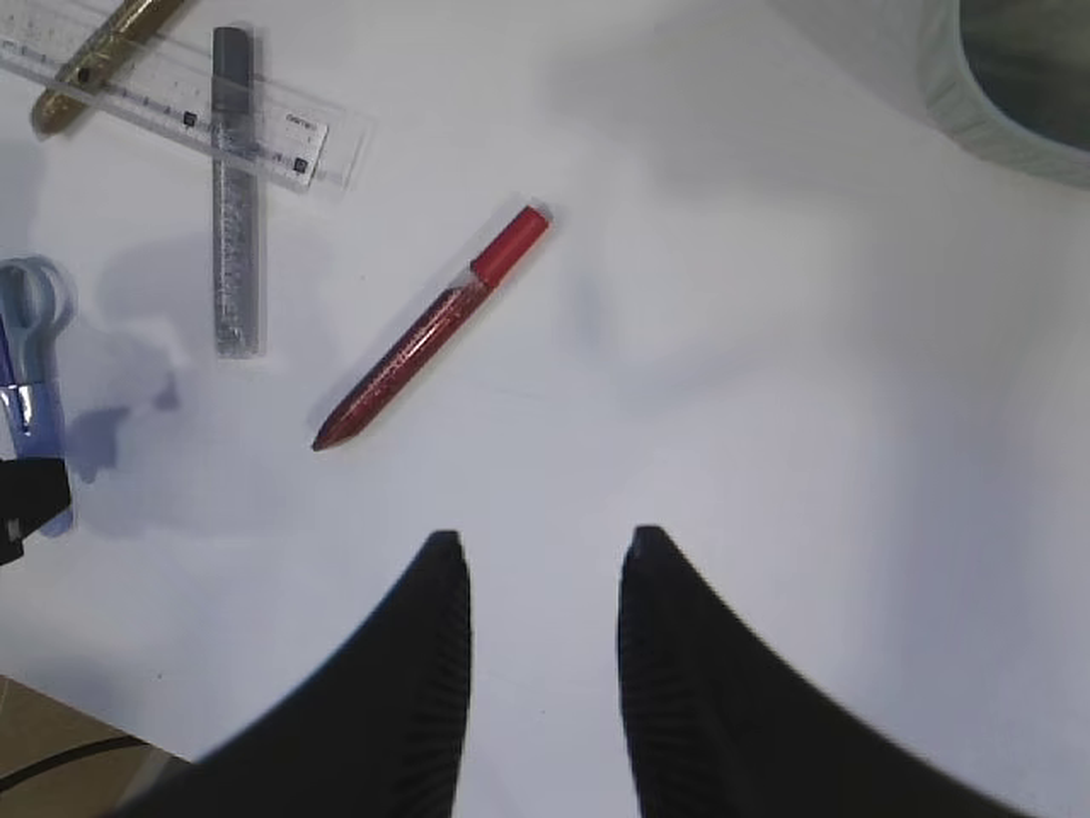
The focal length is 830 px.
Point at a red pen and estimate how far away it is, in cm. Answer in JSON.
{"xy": [489, 268], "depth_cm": 31.8}
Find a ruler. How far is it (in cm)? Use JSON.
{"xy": [312, 140], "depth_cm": 32.6}
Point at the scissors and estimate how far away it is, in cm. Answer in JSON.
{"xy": [36, 299], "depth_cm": 37.0}
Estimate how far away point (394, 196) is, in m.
0.335
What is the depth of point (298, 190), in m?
0.343
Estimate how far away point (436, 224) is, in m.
0.332
